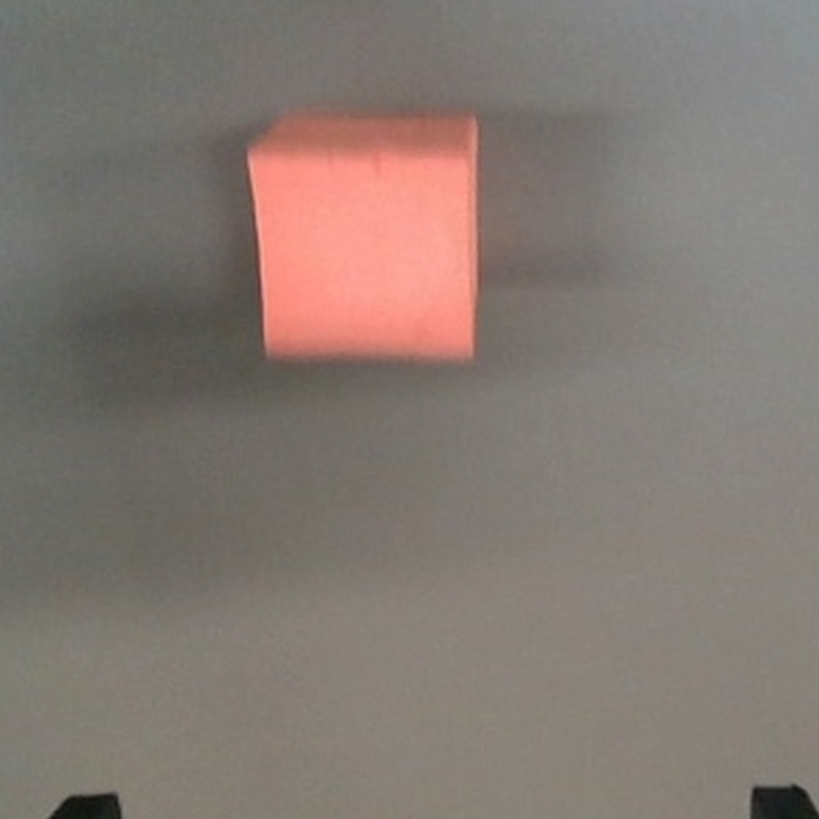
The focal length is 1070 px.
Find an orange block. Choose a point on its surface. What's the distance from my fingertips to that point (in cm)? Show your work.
Where the fingertips would meet: at (439, 806), depth ≈ 16.4 cm
Orange block: at (364, 234), depth ≈ 31.3 cm
Ahead = object depth - fingertip depth = 31.3 - 16.4 = 14.9 cm
Right of the fingertips ≈ -3.2 cm
Down from the fingertips ≈ -11.4 cm
Straight-line distance = √(ahead² + right² + down²) = √(14.9² + (-3.2)² + (-11.4)²) = 19.0 cm
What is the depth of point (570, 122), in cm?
34.4
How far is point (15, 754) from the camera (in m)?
0.47
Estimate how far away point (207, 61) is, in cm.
33.5
